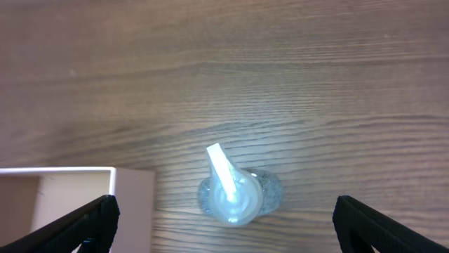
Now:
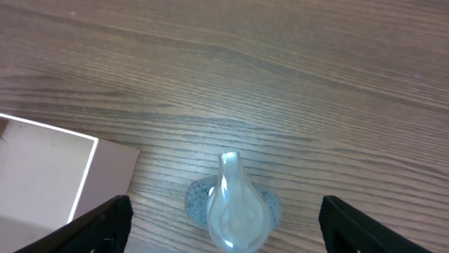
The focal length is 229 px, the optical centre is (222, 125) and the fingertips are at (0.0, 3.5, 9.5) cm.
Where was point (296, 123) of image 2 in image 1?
[286, 110]
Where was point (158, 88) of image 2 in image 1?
[157, 114]
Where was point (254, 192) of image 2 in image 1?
[242, 172]
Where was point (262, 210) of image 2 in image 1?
[252, 184]
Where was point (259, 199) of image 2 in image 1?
[248, 176]
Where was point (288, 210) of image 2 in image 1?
[300, 190]
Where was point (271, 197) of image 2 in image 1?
[271, 178]
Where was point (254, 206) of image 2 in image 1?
[243, 182]
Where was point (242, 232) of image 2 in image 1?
[238, 206]
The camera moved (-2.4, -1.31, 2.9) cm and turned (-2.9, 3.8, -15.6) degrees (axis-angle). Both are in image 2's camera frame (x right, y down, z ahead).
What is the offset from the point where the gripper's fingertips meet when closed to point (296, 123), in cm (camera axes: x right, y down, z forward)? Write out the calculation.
Same point in image 1: (286, 110)
Lens distortion: small
With the camera's turn undone = (286, 110) rotated by (2.9, -3.8, 15.6) degrees = (273, 114)
Disparity in x = 273 - 296 = -23 px
Pixels from centre = 273 - 222 = 51 px
Depth = (focal length · move right - pixels from centre · move ahead) / disparity = (229 · (-2.4) - 51 · 2.9) / (-23) = (-549.6 - 147.9) / (-23) = -697.5 / (-23) = 30.3 cm
Right of the camera = (x - centre x) · depth / focal length = (296 - 222) · 30.3 / 229 = 9.8 cm
Down from the camera = (y - centre y) · depth / focal length = (123 - 125) · 30.3 / 229 = -0.3 cm
From the fingertips = (right, down, depth) - fingertips = (9.8, -0.3, 30.3) - (0.0, 3.5, 9.5) = (9.8, -3.8, 20.8) cm
If I closed now, would that point be between the fingertips? no
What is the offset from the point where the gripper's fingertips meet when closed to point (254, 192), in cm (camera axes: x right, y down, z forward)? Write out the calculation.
Same point in image 1: (242, 172)
Lens distortion: small
With the camera's turn undone = (242, 172) rotated by (2.9, -3.8, 15.6) degrees = (215, 162)
Disparity in x = 215 - 254 = -39 px
Pixels from centre = 215 - 222 = -7 px
Depth = (focal length · move right - pixels from centre · move ahead) / disparity = (229 · (-2.4) - (-7) · 2.9) / (-39) = (-549.6 - (-20.3)) / (-39) = -529.3 / (-39) = 13.6 cm
Right of the camera = (x - centre x) · depth / focal length = (254 - 222) · 13.6 / 229 = 1.9 cm
Down from the camera = (y - centre y) · depth / focal length = (192 - 125) · 13.6 / 229 = 4.0 cm
From the fingertips = (right, down, depth) - fingertips = (1.9, 4.0, 13.6) - (0.0, 3.5, 9.5) = (1.9, 0.5, 4.1) cm
If I closed now, would that point be between the fingertips? no
